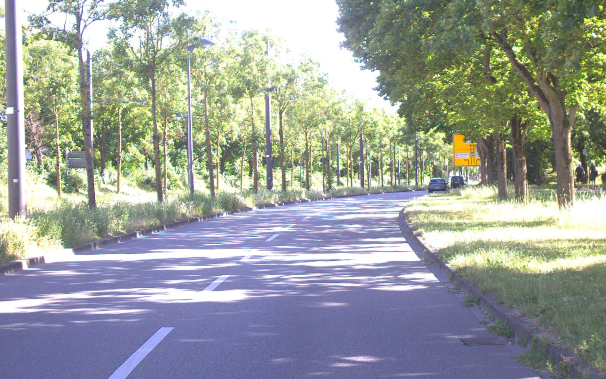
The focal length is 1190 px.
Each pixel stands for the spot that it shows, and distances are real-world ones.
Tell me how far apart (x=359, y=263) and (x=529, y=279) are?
20.4ft

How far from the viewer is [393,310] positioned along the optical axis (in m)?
13.4

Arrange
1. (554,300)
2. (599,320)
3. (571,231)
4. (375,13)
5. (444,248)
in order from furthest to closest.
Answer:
(375,13) → (571,231) → (444,248) → (554,300) → (599,320)

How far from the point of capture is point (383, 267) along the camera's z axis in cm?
1917

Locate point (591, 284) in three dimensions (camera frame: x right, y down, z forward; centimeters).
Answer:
(317, 104, 1310)

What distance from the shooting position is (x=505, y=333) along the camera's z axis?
36.7ft

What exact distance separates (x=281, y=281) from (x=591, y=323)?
737cm

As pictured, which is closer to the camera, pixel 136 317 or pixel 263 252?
pixel 136 317

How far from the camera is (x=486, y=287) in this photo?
14.4 meters

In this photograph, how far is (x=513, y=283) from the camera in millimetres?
13915

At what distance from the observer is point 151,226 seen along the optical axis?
30022 millimetres

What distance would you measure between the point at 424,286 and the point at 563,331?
5.83 meters

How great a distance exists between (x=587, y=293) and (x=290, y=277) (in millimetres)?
6148

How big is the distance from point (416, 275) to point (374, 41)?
14.5 m

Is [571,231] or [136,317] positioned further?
[571,231]

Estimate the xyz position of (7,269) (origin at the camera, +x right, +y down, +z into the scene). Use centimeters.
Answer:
(-435, 117, 1760)

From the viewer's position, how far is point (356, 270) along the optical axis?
18.8 meters

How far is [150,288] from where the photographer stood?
1580 cm

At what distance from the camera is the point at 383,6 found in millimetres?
30806

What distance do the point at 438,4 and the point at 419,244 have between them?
6506mm

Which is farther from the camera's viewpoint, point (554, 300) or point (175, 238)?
point (175, 238)

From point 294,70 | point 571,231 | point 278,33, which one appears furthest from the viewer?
point 278,33

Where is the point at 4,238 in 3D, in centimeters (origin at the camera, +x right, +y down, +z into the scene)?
(-452, 73, 1804)
